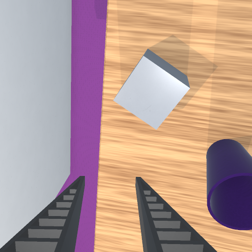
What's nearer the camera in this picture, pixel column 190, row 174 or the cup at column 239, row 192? cup at column 239, row 192
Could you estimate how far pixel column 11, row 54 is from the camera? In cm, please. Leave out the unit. 76.1
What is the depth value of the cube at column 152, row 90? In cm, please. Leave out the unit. 28.8
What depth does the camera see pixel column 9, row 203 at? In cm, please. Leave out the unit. 86.7
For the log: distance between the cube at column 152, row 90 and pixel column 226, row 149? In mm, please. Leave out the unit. 113
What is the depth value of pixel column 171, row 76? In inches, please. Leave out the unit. 11.0
